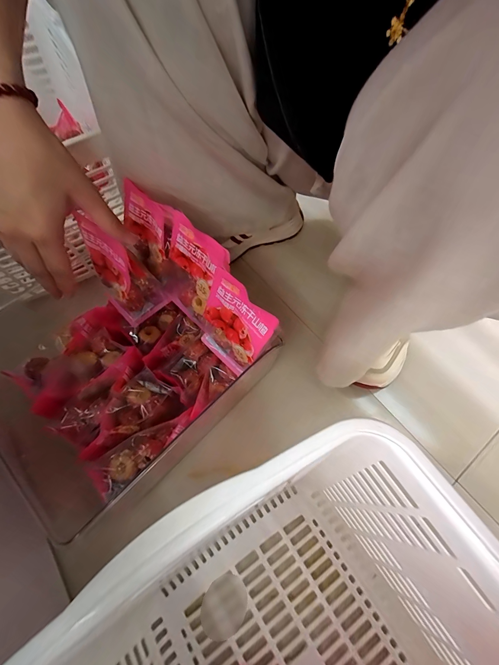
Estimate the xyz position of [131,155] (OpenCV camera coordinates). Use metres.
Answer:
(-0.122, -0.182, 0.303)

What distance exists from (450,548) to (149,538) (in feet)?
0.64

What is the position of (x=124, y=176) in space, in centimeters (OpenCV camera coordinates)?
(-13.8, -17.2, 32.4)

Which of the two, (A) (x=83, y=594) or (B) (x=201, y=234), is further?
(B) (x=201, y=234)

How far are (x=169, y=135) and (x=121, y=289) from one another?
0.17m

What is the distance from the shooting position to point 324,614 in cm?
32.7

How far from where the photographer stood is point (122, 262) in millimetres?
311

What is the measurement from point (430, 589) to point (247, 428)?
25.6 cm

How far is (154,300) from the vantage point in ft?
1.31

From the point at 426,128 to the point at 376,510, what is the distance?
287 mm

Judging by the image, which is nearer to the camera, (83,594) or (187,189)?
(83,594)

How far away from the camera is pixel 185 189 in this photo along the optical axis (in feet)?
1.12

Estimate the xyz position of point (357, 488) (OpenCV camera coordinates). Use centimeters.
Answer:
(10.1, 14.7, 27.7)

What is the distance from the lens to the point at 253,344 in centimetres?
29.2

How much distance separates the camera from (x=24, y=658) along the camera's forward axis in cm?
14.4

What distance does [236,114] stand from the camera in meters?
0.27

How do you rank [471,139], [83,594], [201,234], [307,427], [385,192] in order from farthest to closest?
1. [307,427]
2. [201,234]
3. [83,594]
4. [385,192]
5. [471,139]

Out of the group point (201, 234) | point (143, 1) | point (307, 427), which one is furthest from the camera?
point (307, 427)

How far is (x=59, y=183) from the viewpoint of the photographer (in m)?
0.23

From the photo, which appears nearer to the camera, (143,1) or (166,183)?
(143,1)

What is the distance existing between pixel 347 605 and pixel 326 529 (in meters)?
0.07

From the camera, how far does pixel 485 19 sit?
3.44 inches

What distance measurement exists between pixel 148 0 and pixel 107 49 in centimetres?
5.0
